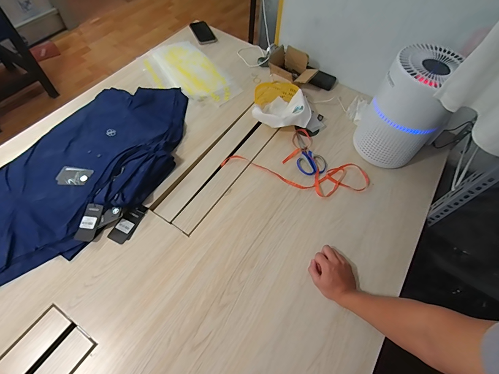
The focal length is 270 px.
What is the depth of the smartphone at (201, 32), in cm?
121.6
